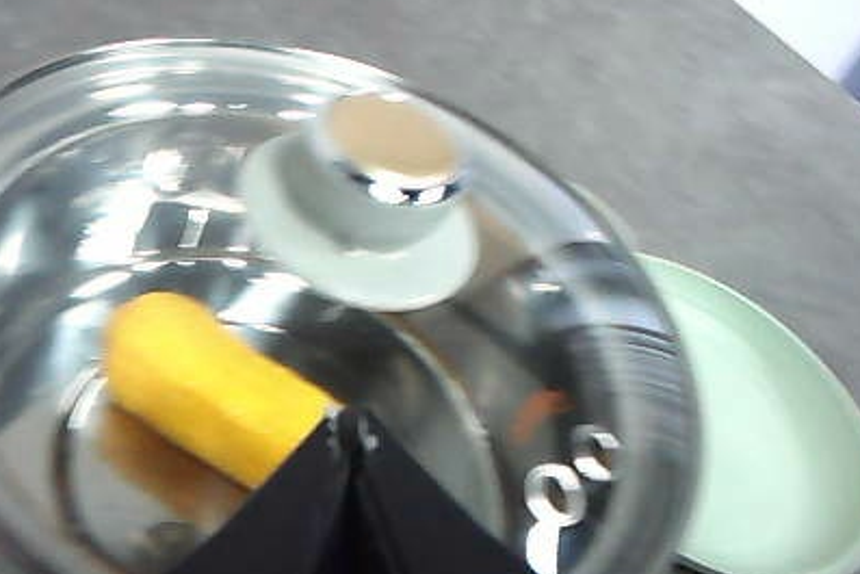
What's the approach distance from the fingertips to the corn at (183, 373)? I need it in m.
The corn at (183, 373): 0.174 m.
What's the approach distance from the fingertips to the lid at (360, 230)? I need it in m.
The lid at (360, 230): 0.123 m.
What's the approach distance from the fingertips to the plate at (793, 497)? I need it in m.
The plate at (793, 497): 0.296 m.
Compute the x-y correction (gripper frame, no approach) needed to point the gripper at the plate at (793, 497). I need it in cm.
The gripper should go 21.7 cm to the right and 21.4 cm down.
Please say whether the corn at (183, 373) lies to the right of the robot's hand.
No
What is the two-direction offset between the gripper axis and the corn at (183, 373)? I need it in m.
The sideways and vertical offset from the gripper's axis to the corn at (183, 373) is 0.055 m to the left and 0.082 m down.
